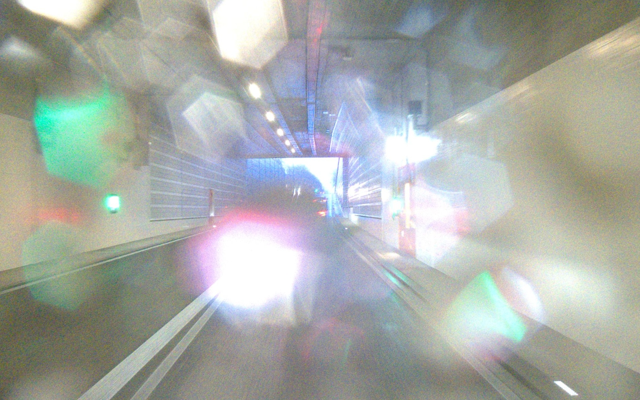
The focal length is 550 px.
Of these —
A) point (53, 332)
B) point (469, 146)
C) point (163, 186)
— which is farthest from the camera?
point (163, 186)

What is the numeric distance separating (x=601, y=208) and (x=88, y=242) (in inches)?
521

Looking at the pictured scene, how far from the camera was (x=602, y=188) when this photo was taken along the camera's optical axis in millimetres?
5503

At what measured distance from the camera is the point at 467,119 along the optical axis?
9888mm

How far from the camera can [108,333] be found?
6.37 m

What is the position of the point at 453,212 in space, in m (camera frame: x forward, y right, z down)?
(10.92, 2.65, 0.23)

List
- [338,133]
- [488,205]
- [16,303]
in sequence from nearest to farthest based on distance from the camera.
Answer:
[16,303] → [488,205] → [338,133]

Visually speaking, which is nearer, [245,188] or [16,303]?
[16,303]

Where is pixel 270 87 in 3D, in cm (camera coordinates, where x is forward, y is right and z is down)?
(1757, -157, -342)

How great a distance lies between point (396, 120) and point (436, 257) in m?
6.19

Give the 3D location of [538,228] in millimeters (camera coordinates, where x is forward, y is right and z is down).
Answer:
(7036, 2789, 353)

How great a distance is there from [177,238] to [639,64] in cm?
1795

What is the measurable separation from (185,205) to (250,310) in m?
19.0

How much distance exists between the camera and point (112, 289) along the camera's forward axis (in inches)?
363

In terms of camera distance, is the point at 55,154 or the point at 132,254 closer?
the point at 55,154

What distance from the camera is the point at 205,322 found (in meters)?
6.88

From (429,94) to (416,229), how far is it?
140 inches

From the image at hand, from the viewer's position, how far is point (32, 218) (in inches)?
476

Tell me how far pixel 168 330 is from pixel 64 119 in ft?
30.2

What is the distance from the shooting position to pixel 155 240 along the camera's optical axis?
64.0 ft

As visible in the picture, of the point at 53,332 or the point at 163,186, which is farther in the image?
the point at 163,186

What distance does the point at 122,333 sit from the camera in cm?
645

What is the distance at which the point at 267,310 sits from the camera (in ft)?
25.1
